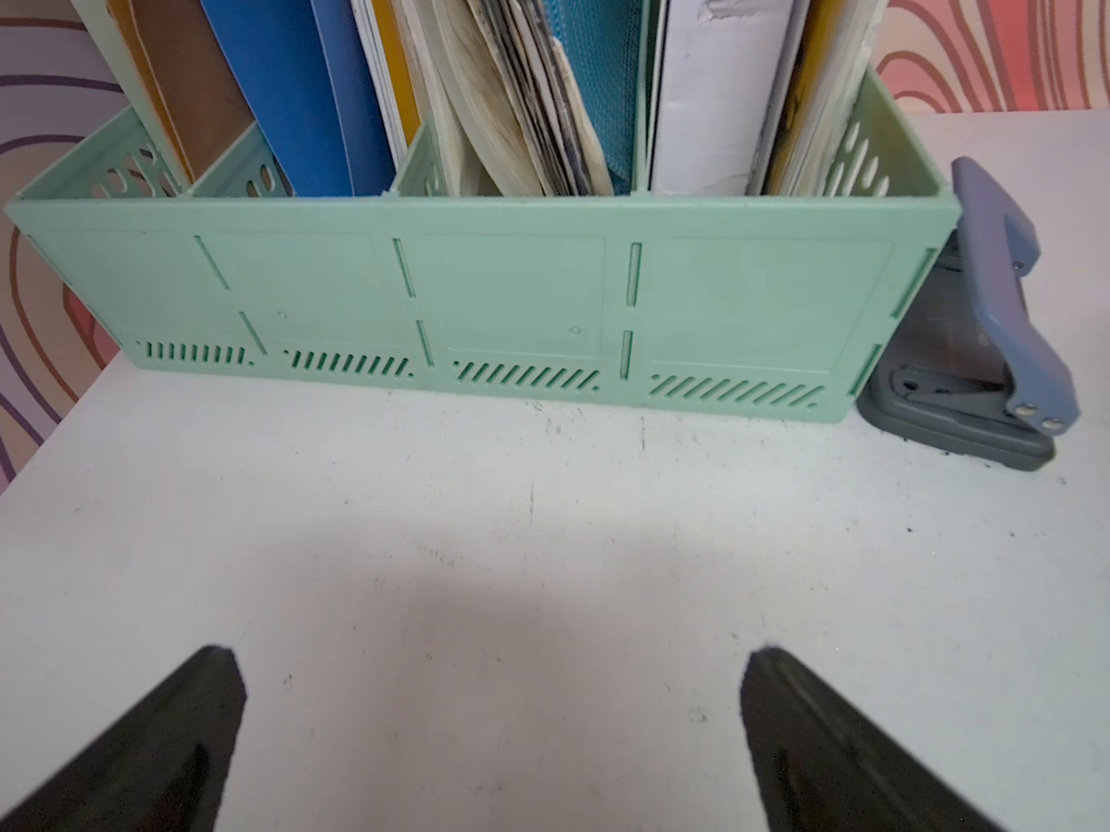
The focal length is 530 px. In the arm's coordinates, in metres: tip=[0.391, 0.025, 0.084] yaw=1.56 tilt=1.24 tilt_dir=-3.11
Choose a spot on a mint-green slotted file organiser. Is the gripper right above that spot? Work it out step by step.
Mint-green slotted file organiser: at (704, 305)
Where the gripper would land: (517, 767)
Offset right in the image ≈ 0.070 m
Offset up in the image ≈ 0.107 m
Image right, in the arm's axes = (cos(yaw), sin(yaw)) = (cos(1.56), sin(1.56)) = (0.011, 1.000)
Image up, in the arm's axes = (-sin(yaw), cos(yaw)) = (-1.000, 0.011)
Move = offset right × image right + offset up × image up = 0.070 × (0.011, 1.000) + 0.107 × (-1.000, 0.011) = (-0.106, 0.071) m
Goal = tip + move = (0.391, 0.025) + (-0.106, 0.071) = (0.285, 0.096) m
Length of the move = √((-0.106)² + 0.071²) = 0.128 m
Lined up (within 0.02 m)? 0.128 ≥ 0.02, so no
